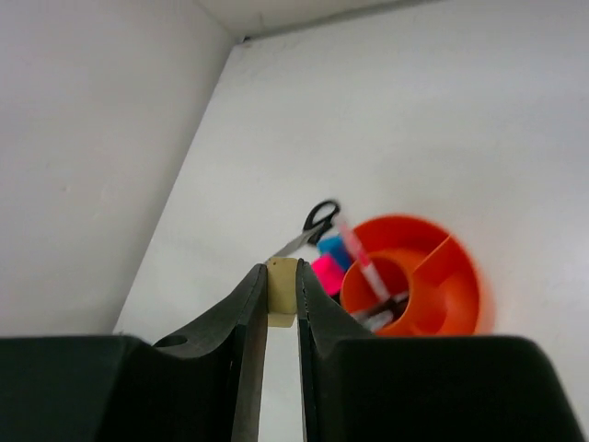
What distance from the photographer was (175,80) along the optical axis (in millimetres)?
759

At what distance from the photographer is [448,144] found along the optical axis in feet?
1.380

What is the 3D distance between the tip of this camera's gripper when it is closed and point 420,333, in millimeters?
189

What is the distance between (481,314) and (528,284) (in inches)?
3.93

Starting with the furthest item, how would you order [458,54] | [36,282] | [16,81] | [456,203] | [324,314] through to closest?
[36,282] → [16,81] → [458,54] → [456,203] → [324,314]

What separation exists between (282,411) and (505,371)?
46.1 cm

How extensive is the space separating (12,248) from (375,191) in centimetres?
60.9

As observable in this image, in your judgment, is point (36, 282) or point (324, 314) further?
point (36, 282)

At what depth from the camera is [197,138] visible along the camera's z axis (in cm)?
76.6

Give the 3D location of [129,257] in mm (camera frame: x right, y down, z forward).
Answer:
(-349, 71, 758)

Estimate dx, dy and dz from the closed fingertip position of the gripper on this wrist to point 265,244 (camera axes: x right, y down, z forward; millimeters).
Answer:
(-41, 12, 396)

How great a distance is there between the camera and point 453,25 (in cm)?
47.2

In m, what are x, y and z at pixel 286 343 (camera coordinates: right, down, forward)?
(-0.012, 0.154, 0.465)

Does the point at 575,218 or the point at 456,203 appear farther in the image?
the point at 456,203

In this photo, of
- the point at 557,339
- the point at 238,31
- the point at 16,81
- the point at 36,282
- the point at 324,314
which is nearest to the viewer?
the point at 324,314

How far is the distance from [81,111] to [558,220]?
73.1 centimetres

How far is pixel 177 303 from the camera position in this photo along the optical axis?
0.627 meters

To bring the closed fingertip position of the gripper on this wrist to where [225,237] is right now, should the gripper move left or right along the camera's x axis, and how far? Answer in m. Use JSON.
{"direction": "left", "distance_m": 0.111}

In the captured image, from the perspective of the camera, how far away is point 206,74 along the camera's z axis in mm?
805

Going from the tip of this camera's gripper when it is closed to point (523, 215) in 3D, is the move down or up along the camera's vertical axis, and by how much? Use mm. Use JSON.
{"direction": "up", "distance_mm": 27}

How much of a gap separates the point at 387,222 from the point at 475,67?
0.813 ft

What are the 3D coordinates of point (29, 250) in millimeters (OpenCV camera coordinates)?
(-466, 46, 629)

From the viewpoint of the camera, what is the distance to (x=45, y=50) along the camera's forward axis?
595 millimetres

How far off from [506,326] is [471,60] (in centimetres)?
31.4

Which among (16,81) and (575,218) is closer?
(575,218)

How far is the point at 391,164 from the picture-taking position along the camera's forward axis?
18.04 inches

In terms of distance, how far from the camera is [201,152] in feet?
2.428
